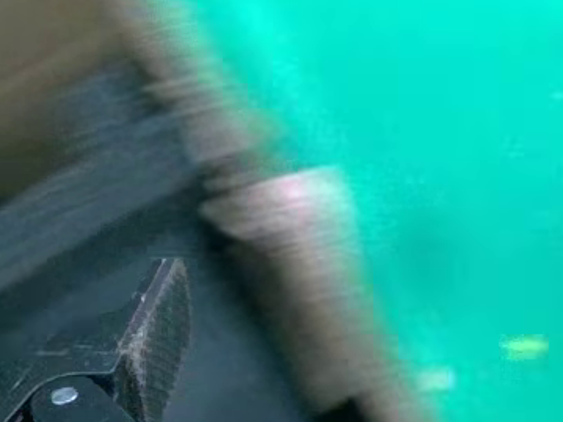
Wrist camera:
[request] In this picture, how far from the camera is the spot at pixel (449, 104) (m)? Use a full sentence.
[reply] Looking through the camera, the spot at pixel (449, 104) is about 0.43 metres away.
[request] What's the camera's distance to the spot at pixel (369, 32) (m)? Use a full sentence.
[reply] The z-distance from the camera to the spot at pixel (369, 32) is 0.44 metres.
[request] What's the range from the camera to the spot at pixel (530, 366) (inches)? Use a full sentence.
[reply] The estimated depth of the spot at pixel (530, 366) from the camera is 16 inches.
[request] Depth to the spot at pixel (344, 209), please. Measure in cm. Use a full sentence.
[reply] Along the camera's viewing axis, the spot at pixel (344, 209) is 43 centimetres out.
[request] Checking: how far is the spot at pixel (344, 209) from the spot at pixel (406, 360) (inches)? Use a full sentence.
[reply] The 3D distance between the spot at pixel (344, 209) and the spot at pixel (406, 360) comes to 4 inches.
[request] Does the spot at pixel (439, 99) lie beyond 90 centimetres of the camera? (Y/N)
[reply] N
